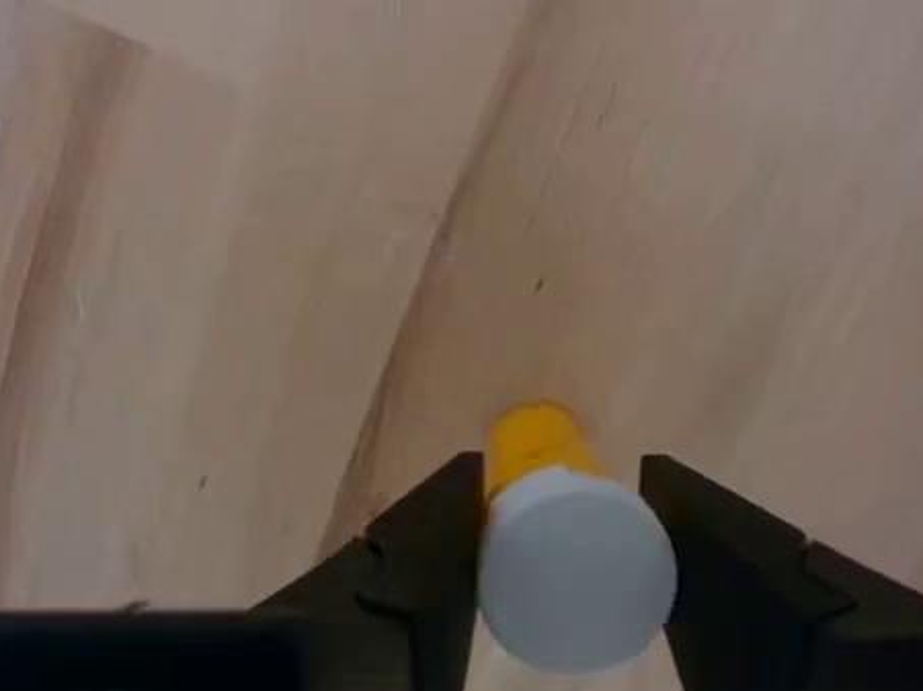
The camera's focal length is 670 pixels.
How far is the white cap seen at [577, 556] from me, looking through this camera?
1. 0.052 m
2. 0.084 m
2
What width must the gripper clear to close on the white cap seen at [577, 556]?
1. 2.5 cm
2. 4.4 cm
1
